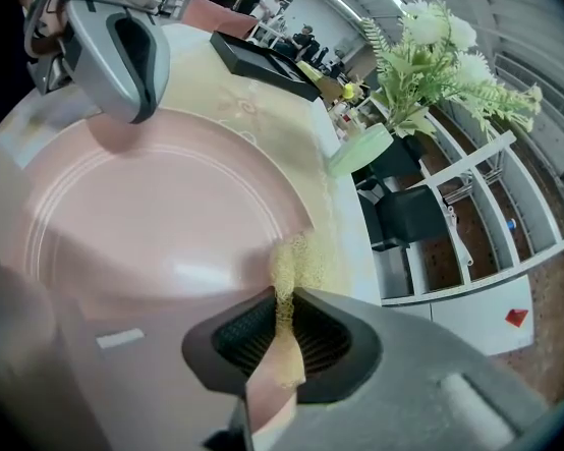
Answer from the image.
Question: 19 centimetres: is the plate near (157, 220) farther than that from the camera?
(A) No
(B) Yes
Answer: A

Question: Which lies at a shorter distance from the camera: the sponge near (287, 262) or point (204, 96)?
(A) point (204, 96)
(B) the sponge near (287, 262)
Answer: B

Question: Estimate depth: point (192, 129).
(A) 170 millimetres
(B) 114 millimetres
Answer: B

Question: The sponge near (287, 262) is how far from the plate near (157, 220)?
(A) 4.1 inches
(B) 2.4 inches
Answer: A

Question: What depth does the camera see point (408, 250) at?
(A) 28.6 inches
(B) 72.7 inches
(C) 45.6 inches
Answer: C

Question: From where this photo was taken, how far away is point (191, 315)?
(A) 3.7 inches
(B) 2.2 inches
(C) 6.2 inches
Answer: A

